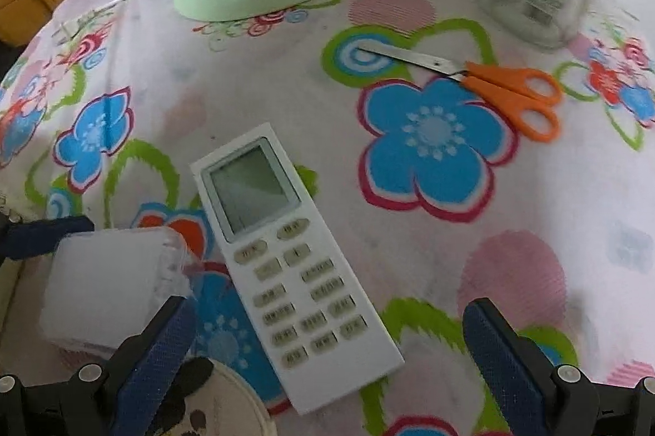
Is the remote less than 2 centimetres wide from edge to edge? Yes or no?
Answer:
No.
Which way must the remote move to reach the scissors, left or right?
Answer:
Right.
is the remote down or up from the scissors in the photo? one word answer
Answer:
Down.
